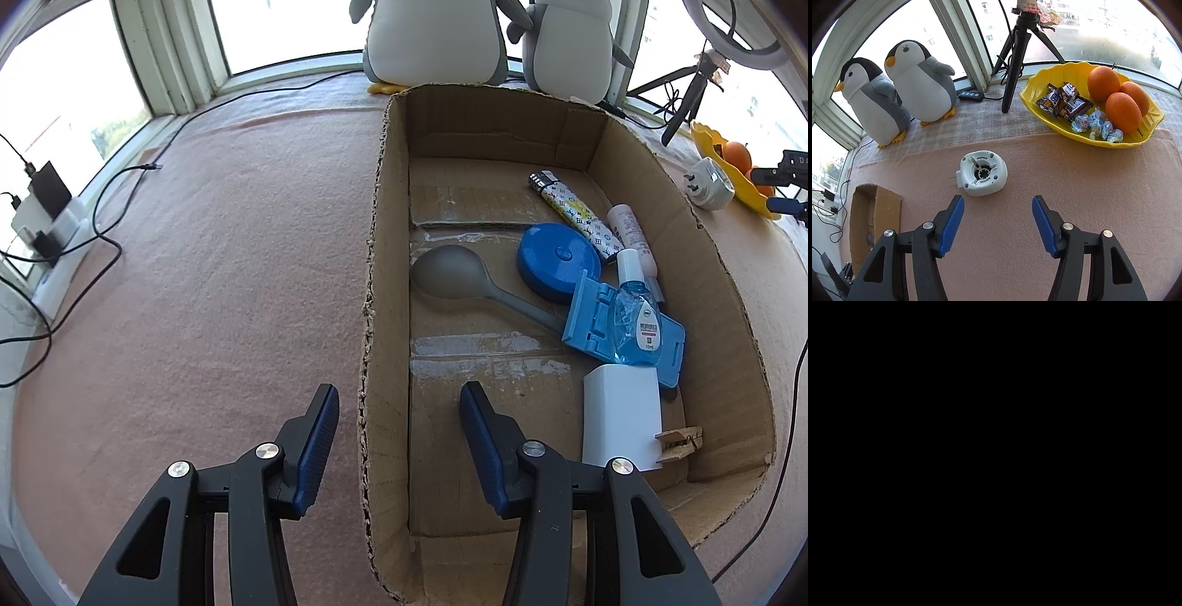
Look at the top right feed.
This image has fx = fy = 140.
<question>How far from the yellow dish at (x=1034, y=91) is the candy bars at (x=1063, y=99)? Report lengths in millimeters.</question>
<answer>The distance of the candy bars at (x=1063, y=99) from the yellow dish at (x=1034, y=91) is about 54 mm.</answer>
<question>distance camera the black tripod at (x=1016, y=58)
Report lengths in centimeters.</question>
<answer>From the lens, the black tripod at (x=1016, y=58) is about 18.7 cm away.</answer>
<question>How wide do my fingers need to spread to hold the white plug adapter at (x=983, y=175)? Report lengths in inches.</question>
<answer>The white plug adapter at (x=983, y=175) has a width of 2.9 in.</answer>
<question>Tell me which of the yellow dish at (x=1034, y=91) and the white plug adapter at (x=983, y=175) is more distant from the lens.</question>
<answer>For the yellow dish at (x=1034, y=91) versus the white plug adapter at (x=983, y=175), the deeper object is the yellow dish.</answer>
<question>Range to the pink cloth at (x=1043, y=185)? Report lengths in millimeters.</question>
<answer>Looking through the camera, the pink cloth at (x=1043, y=185) is about 191 mm away.</answer>
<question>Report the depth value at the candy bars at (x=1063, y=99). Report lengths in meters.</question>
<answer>From where the picture was taken, the candy bars at (x=1063, y=99) is about 0.202 m away.</answer>
